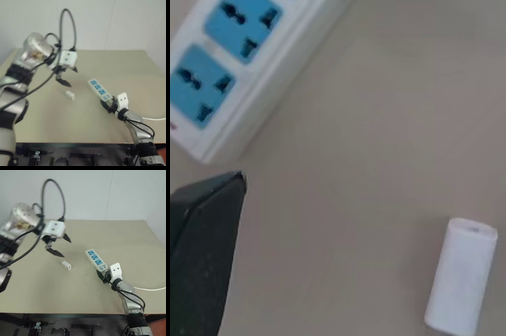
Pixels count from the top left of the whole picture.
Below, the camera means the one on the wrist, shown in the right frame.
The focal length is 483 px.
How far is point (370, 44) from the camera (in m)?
0.240
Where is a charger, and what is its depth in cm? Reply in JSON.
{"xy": [461, 277], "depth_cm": 20.1}
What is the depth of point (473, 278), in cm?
19.9
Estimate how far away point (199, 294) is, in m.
0.075
